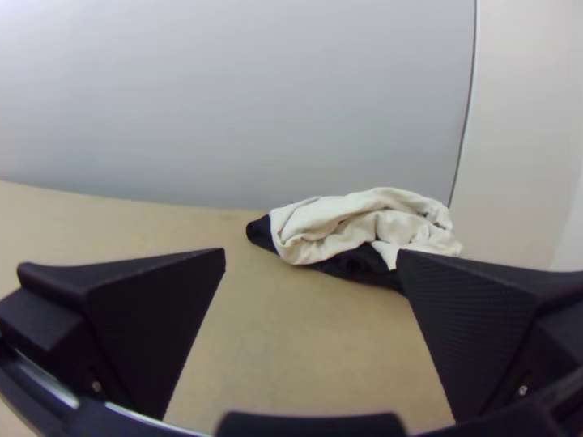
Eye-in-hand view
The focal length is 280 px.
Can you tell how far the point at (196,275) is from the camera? about 3.3 inches
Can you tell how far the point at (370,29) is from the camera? about 19.9 inches
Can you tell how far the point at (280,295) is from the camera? about 13.1 inches
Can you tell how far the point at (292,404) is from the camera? about 7.6 inches
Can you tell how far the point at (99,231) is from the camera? about 15.5 inches
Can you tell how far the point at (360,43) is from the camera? about 20.4 inches
